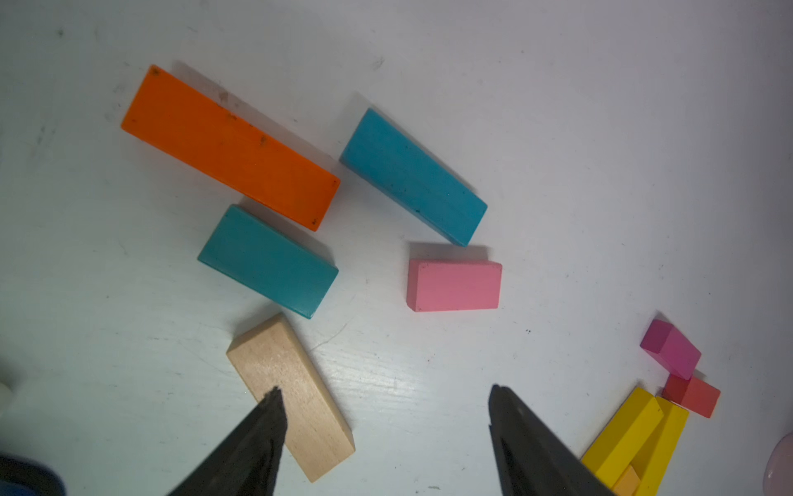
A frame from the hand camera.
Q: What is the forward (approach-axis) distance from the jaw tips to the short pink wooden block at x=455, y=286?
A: 8.0 cm
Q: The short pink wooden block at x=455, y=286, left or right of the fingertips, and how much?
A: 3.9 cm right
